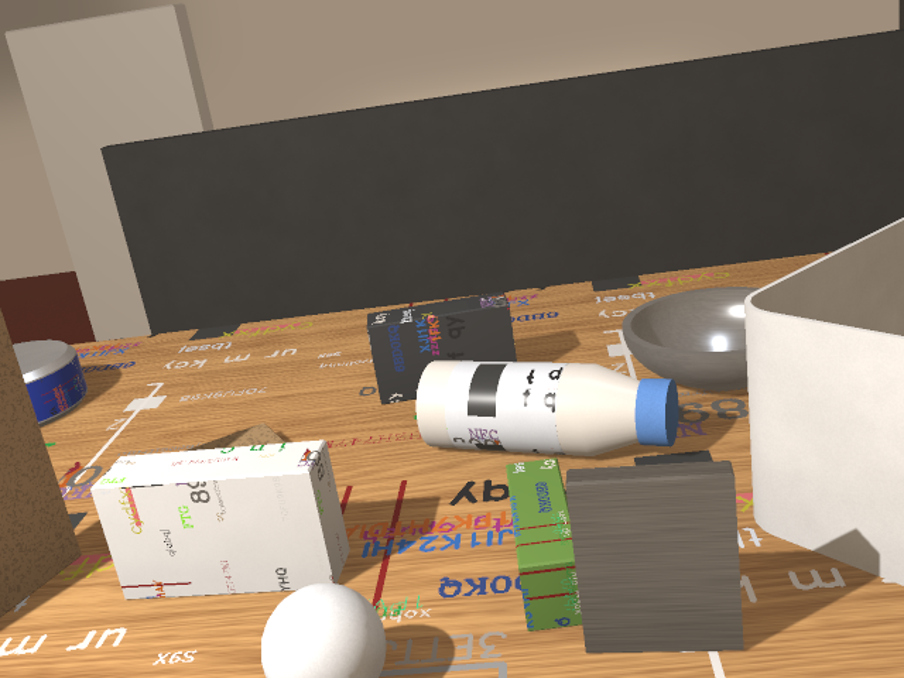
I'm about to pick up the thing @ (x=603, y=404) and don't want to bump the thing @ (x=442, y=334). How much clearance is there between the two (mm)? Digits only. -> 39
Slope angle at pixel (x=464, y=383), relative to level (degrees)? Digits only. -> 35
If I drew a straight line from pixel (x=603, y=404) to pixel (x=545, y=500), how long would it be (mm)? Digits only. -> 75
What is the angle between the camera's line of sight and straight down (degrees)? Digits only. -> 70
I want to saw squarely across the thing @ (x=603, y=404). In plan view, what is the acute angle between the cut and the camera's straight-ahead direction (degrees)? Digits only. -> 23
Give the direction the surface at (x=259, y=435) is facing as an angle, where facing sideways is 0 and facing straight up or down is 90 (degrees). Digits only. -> 90
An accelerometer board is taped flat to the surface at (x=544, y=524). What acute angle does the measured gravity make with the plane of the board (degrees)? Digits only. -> 90
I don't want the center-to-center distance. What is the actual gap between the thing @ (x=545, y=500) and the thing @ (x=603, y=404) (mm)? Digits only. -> 35
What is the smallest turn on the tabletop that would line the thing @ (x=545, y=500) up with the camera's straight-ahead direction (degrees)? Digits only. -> 3
